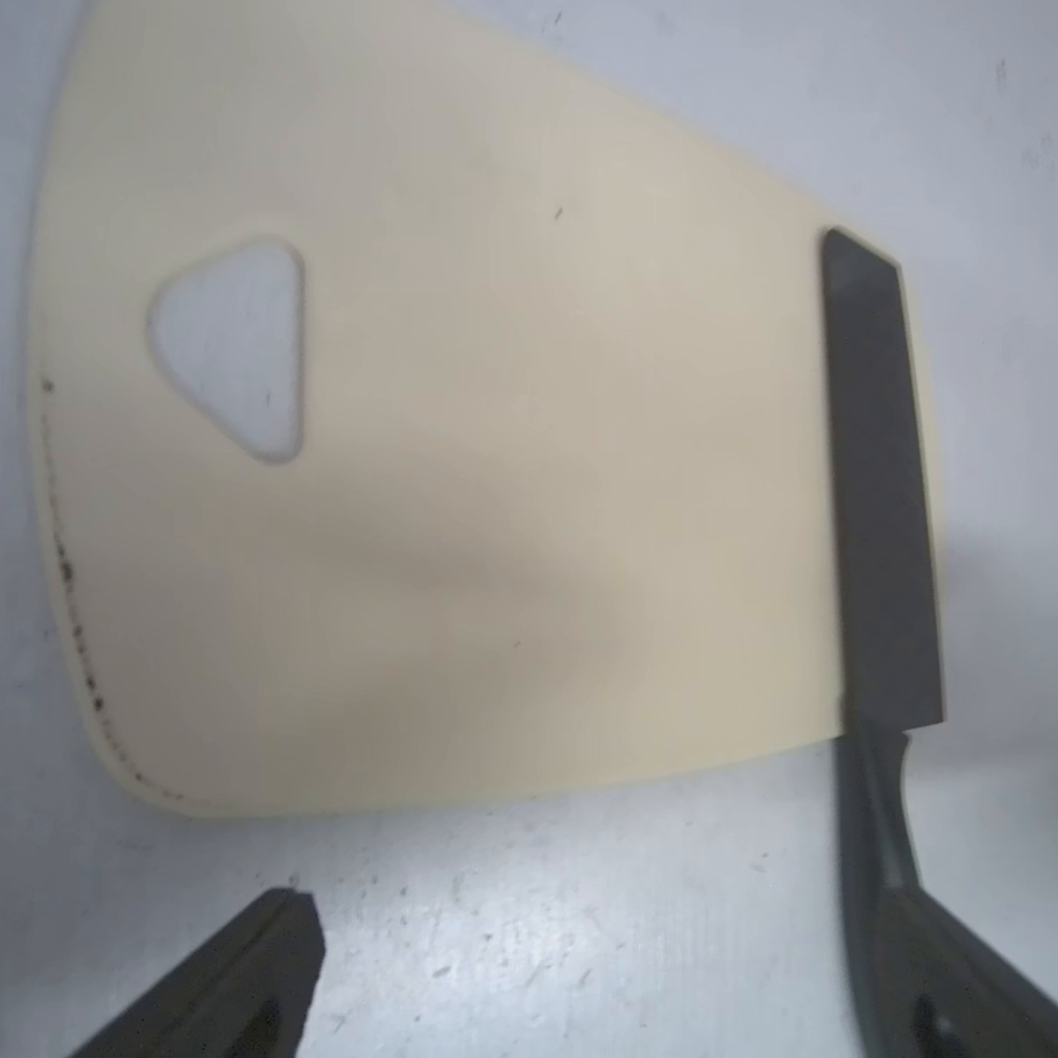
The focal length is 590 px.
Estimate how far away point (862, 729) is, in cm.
22.0
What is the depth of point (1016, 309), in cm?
34.1
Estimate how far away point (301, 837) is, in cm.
13.2
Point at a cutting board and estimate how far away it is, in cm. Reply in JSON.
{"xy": [516, 597], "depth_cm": 16.5}
